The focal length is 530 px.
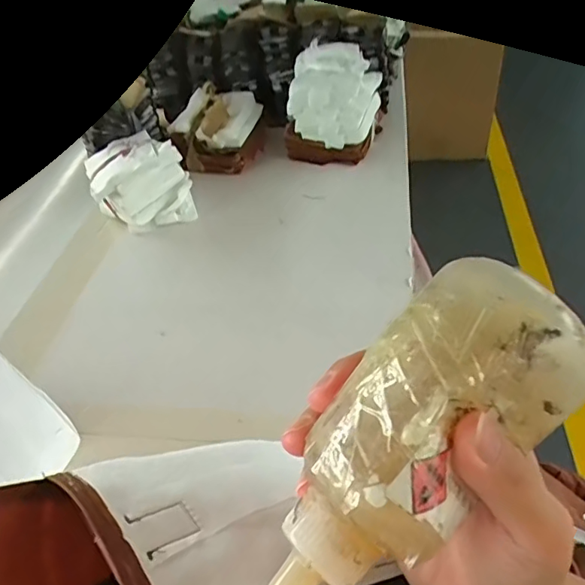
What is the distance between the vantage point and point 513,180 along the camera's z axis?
188.7 centimetres

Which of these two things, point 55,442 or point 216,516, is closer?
point 216,516

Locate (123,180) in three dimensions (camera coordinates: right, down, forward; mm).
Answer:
(-235, -156, 738)

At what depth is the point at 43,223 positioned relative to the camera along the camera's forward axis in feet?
2.756

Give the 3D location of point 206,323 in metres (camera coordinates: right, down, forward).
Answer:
(-0.102, 0.037, 0.630)

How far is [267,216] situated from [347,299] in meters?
0.238

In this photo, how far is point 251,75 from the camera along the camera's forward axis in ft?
3.027

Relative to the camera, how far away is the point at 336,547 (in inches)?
6.50

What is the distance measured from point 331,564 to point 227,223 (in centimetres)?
67.8

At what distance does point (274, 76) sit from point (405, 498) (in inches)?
34.84

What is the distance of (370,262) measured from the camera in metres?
0.658

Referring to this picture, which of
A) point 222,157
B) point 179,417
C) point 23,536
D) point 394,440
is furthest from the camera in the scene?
point 222,157

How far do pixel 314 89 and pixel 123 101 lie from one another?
0.960 feet

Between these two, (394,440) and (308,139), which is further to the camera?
(308,139)

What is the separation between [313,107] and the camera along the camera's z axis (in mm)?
822

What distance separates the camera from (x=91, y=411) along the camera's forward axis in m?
0.554

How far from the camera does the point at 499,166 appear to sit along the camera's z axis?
2.225m

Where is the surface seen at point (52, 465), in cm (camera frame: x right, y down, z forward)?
(-22.1, 15.9, 48.9)

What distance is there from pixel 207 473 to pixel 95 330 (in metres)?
0.454

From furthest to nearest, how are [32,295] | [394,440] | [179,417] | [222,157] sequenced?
[222,157] → [32,295] → [179,417] → [394,440]

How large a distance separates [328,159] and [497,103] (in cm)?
176.5

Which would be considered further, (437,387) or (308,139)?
(308,139)

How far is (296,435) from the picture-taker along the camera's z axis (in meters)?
0.193
